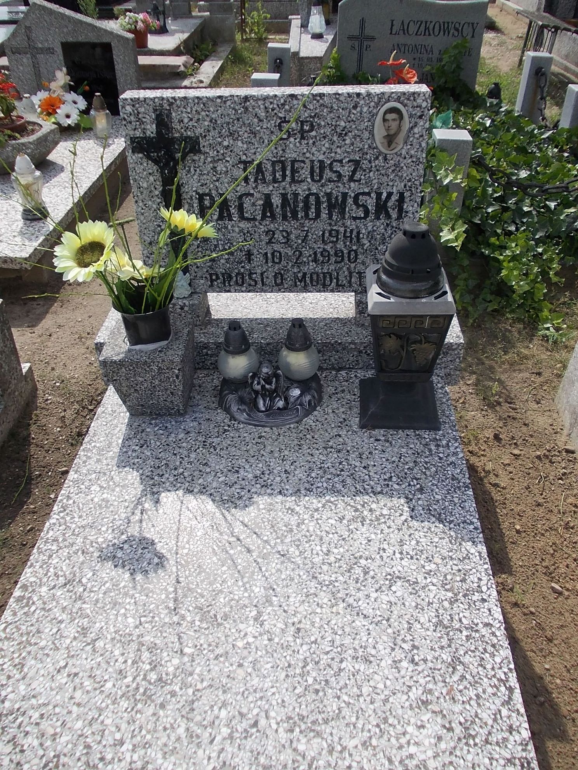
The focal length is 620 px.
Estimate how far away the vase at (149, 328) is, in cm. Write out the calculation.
Opposite edges: (124, 330), (170, 323)
Real size ≈ 11.6 cm
Apparent size = √((170 - 124)² + (330 - 323)²) = 47 px
Distance from the camera = focal length × real size / apparent size = 620 × 11.6 / 47 = 153.0 cm
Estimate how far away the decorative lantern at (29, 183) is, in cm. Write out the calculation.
Opposite edges: (23, 154), (34, 220)
Real size ≈ 25.3 cm
Apparent size = √((34 - 23)² + (220 - 154)²) = 67 px
Distance from the camera = focal length × real size / apparent size = 620 × 25.3 / 67 = 234.1 cm
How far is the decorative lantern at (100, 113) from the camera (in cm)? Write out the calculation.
Opposite edges: (97, 92), (105, 139)
Real size ≈ 24.0 cm
Apparent size = √((105 - 97)² + (139 - 92)²) = 48 px
Distance from the camera = focal length × real size / apparent size = 620 × 24.0 / 48 = 310.0 cm
